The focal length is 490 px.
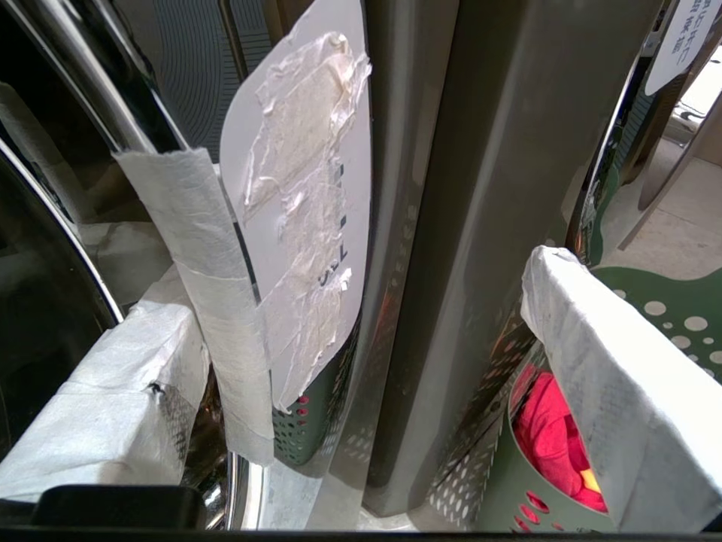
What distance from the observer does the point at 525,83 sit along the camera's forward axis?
0.635 ft

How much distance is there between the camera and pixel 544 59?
190 mm

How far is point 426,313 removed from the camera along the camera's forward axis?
277 millimetres

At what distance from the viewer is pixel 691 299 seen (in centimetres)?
46.9

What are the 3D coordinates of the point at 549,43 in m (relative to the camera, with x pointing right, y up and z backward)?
(0.070, 0.085, -0.186)

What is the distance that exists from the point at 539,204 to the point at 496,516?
0.830ft

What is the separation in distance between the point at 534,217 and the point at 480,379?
0.525 ft

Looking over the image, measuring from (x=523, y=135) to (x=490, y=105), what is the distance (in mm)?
28

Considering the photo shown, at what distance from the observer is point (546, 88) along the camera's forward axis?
7.96 inches

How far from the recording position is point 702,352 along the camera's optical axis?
0.494m

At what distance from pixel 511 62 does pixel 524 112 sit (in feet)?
0.087

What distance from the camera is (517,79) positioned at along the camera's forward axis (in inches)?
7.49

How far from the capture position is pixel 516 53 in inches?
7.16

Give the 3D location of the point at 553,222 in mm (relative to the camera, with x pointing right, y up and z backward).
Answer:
(108, 28, -284)
